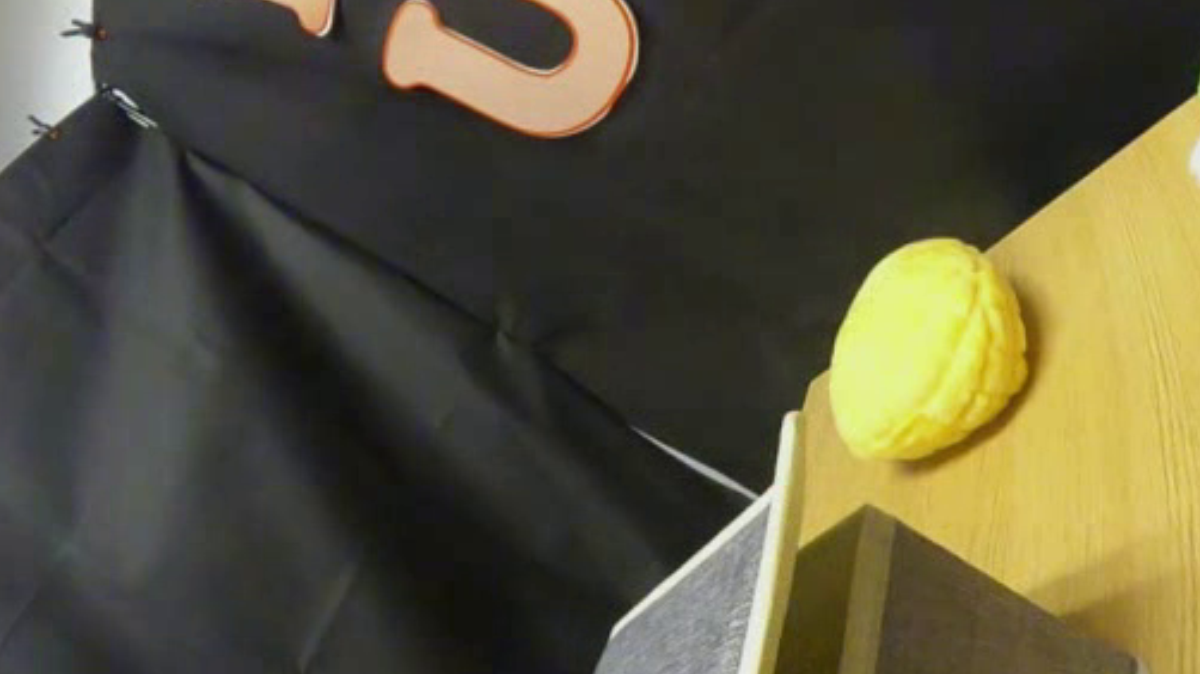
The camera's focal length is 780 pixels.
[INFO] true width of the yellow plush toy located at (933, 326): 126 mm
